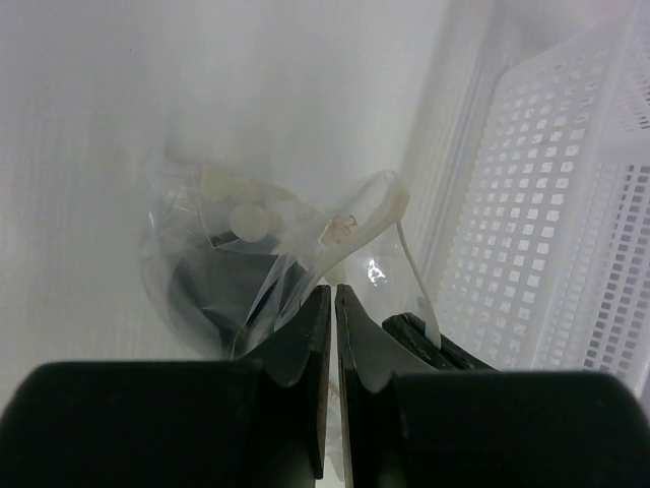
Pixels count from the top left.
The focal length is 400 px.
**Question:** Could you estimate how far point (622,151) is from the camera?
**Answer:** 41.6 cm

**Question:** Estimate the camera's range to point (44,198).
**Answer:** 16.1 cm

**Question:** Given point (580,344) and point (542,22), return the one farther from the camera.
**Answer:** point (580,344)

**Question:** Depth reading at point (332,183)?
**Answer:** 24.6 cm

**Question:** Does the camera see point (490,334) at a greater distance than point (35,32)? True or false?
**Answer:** true

